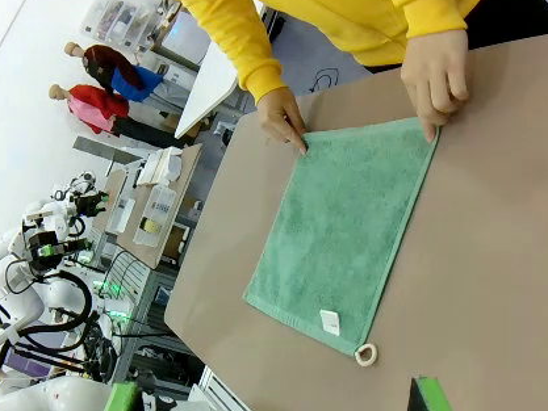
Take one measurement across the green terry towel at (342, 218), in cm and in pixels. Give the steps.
True span ≈ 33.9 cm
Endpoints: (299, 331), (378, 125)
Span in the image = √((378 - 299)² + (331 - 125)²) = 221 px
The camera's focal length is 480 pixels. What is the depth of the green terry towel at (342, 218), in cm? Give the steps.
Distance from the camera = focal length × true span / span in the image = 480 × 33.9 / 221 = 73.6 cm
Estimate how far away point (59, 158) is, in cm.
445.8
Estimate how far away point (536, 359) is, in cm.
37.4
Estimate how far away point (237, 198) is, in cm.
108.7
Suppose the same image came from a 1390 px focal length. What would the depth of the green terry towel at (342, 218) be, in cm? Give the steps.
Distance from the camera = focal length × true span / span in the image = 1390 × 33.9 / 221 = 213.2 cm
